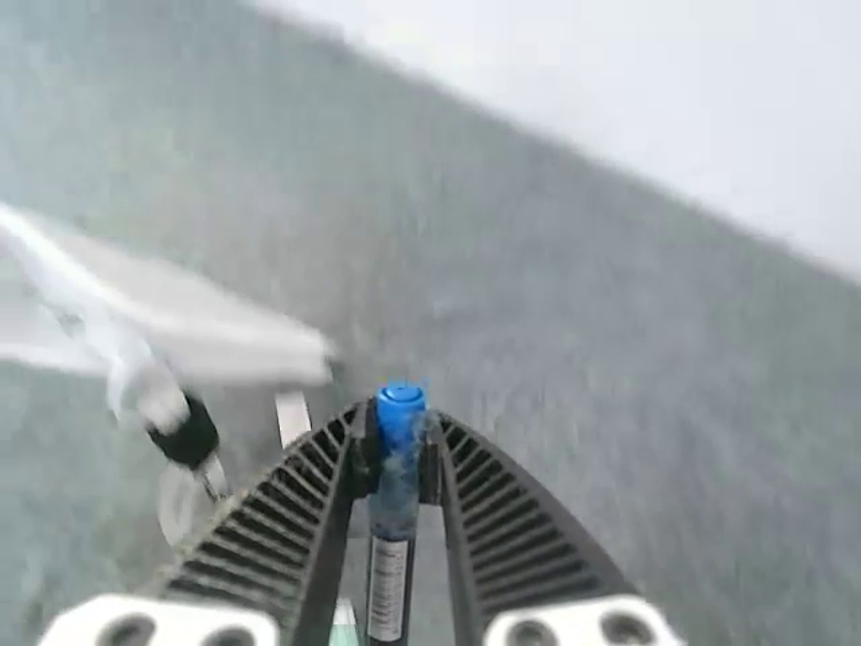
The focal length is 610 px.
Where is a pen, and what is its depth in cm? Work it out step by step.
Location: (388, 580)
Endpoints: (371, 513), (418, 516)
Span in the image = √((418 - 371)² + (516 - 513)²) = 47 px
Actual span ≈ 1.0 cm
Depth = focal length · actual span / span in the image = 610 · 1.0 / 47 = 13.0 cm
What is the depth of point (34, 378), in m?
0.352
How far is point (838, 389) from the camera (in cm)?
37.1
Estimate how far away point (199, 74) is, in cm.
52.1
